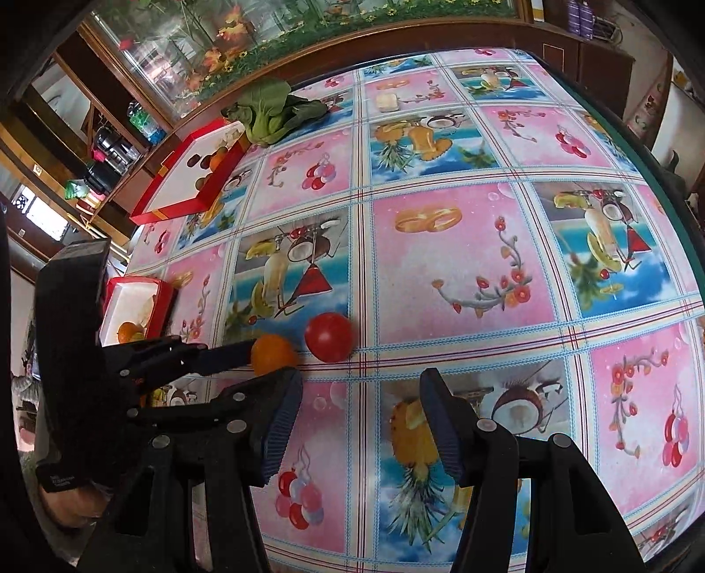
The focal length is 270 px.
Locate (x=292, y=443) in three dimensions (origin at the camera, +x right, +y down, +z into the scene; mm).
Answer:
(-47, 98, 169)

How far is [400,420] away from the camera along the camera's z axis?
155 millimetres

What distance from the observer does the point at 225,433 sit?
7.0 centimetres

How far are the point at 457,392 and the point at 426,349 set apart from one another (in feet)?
0.110

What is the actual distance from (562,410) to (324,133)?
385 millimetres

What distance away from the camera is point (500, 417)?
13.6 centimetres

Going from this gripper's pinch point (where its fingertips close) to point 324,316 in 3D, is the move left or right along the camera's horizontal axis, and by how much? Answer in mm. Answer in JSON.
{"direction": "left", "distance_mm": 24}

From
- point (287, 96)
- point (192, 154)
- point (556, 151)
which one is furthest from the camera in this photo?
point (192, 154)

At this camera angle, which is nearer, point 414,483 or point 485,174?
point 414,483

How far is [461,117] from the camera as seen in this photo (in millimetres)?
247

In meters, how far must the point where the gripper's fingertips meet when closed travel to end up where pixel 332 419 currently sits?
0.059

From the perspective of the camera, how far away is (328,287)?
208 millimetres

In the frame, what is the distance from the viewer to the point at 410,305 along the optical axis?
0.183 m

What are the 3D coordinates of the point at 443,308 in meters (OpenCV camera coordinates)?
(0.055, 0.004, 0.175)

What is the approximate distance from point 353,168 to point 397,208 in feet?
0.265

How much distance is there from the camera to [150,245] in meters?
0.356

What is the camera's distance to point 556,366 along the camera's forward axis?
13.5cm

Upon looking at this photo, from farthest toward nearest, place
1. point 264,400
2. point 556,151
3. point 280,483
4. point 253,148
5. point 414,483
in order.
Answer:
1. point 253,148
2. point 556,151
3. point 280,483
4. point 414,483
5. point 264,400

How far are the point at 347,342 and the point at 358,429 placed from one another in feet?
0.187

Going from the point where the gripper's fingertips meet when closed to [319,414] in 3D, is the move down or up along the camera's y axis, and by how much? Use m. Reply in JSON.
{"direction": "down", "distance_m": 0.038}

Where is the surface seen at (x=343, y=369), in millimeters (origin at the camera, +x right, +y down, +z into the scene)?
(-11, 44, 179)

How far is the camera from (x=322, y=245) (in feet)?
0.742

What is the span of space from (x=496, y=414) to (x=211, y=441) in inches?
5.83

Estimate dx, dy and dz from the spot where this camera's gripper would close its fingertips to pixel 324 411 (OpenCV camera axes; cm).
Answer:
(-2.5, 3.6, 4.2)

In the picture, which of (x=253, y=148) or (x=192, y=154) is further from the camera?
(x=192, y=154)

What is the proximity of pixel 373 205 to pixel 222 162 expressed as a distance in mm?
267
